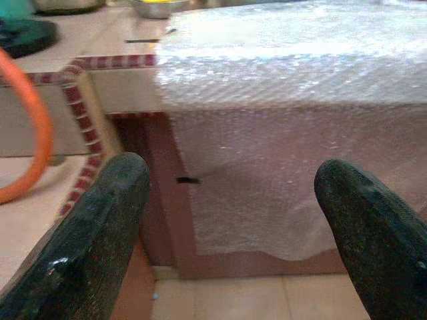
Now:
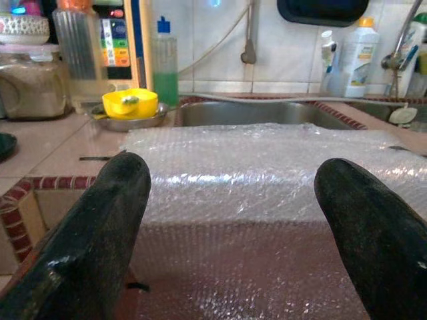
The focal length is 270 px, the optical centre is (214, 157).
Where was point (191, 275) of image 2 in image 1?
[242, 164]
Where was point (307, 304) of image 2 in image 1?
hidden
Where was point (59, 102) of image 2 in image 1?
out of view
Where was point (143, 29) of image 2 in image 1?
out of view
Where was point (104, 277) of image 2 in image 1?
on the gripper
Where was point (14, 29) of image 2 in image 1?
out of view
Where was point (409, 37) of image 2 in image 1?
out of view
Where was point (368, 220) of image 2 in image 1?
on the gripper
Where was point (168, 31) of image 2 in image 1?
out of view
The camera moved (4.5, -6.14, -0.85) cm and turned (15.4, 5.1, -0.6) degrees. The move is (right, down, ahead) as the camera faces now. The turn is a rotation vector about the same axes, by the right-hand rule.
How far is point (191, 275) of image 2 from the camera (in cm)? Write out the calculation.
Match in image 1: (242, 164)
Lens distortion: small
Corrected for the turn = (242, 164) rotated by (-15.4, -5.1, 0.6) degrees = (218, 239)
Disparity in y = 239 − 275 = -36 px
Pixels from centre = 239 − 157 = 82 px
Depth = (focal length × move down − pixels from centre × move ahead) ÷ disparity = (270 × (-6.14) − 82 × (-0.85)) ÷ (-36) = (-1657.8 − (-69.7)) ÷ (-36) = -1588.1 ÷ (-36) = 44.1 cm
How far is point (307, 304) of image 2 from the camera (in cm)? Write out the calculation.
Match in image 1: hidden, so can't triangulate
Depth ≈ 45.7 cm
